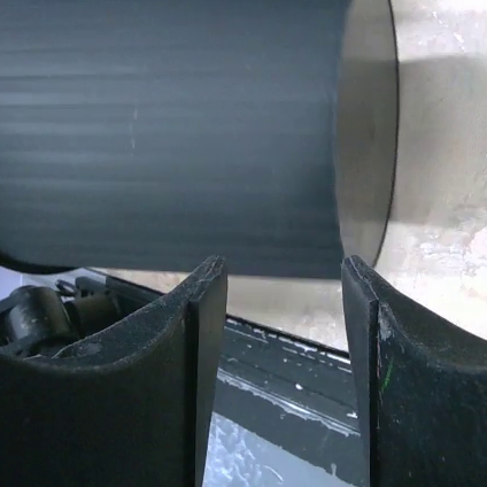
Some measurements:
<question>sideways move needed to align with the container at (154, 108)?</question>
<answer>left: 6.1 centimetres</answer>
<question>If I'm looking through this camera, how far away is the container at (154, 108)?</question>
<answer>21.1 centimetres</answer>
